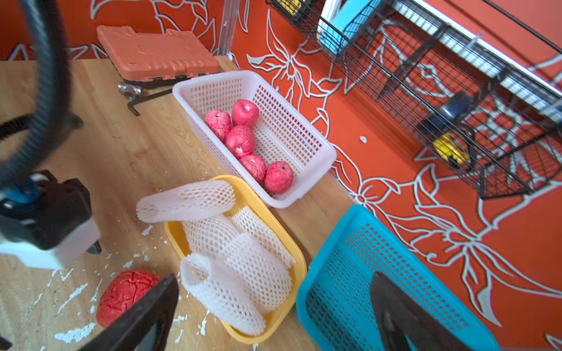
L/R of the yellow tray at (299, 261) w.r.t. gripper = right
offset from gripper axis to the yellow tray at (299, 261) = right 4.3 cm; down 21.4 cm
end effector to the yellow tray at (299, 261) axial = 19.3 cm
